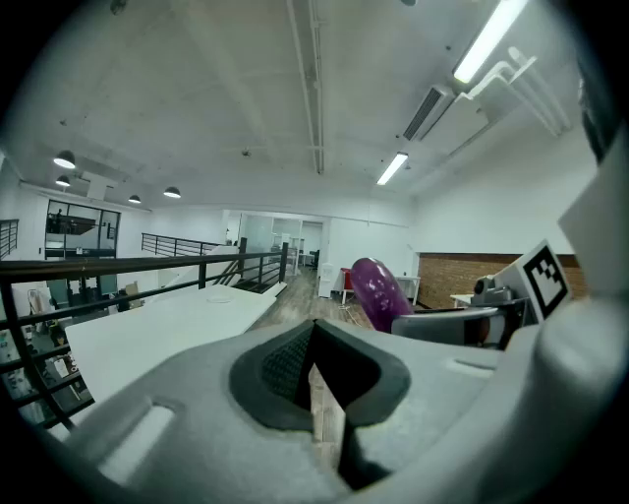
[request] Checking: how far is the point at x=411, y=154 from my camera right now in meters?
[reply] Close to 2.52m.
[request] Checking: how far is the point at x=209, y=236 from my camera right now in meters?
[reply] Close to 4.76m.
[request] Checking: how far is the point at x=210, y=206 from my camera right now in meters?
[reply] Close to 4.36m.
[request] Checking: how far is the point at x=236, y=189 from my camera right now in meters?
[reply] Close to 4.26m.
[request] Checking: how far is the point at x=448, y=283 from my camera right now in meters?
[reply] Close to 2.64m.
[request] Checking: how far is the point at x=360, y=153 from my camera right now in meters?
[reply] Close to 3.02m.
